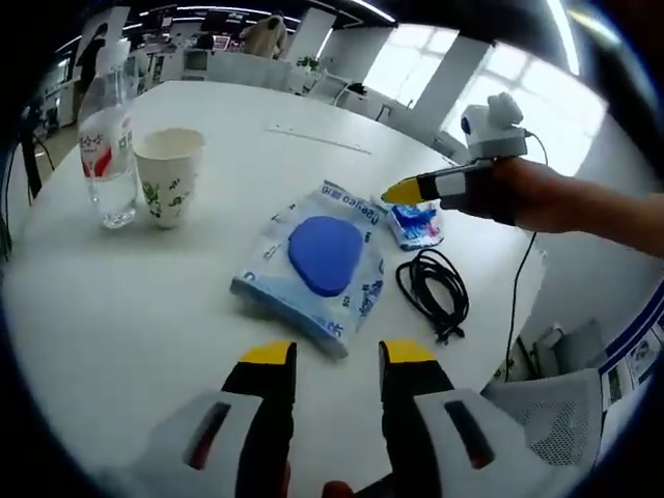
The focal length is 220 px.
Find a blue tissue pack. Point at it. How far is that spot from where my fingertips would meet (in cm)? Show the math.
Where the fingertips would meet: pixel (334, 331), depth ≈ 12.4 cm
Blue tissue pack: pixel (328, 313), depth ≈ 17.5 cm
Ahead = object depth - fingertip depth = 17.5 - 12.4 = 5.1 cm
Right of the fingertips ≈ -0.6 cm
Down from the fingertips ≈ 0.4 cm
Straight-line distance = sqrt(ahead^2 + right^2 + down^2) = sqrt(5.1^2 + (-0.6)^2 + 0.4^2) = 5.2 cm
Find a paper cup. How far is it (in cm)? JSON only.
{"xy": [167, 173], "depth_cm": 12.3}
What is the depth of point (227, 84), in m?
0.656
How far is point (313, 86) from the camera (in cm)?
194.1
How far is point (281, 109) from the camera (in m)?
0.566
